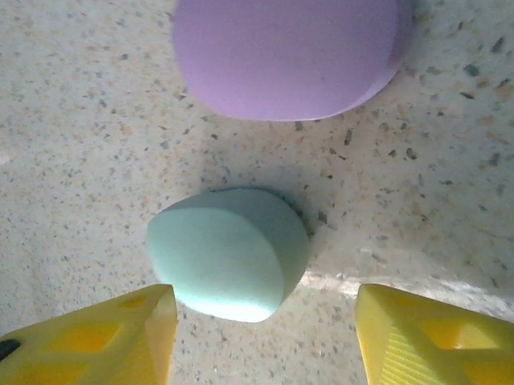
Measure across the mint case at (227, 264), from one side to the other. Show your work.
Physical size ≈ 4.3 cm
Edge pixels: (227, 189), (227, 319)
Apparent size = 319 - 189 = 130 px
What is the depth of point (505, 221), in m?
0.09
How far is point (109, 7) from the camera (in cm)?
14.0
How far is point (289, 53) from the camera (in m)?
0.08
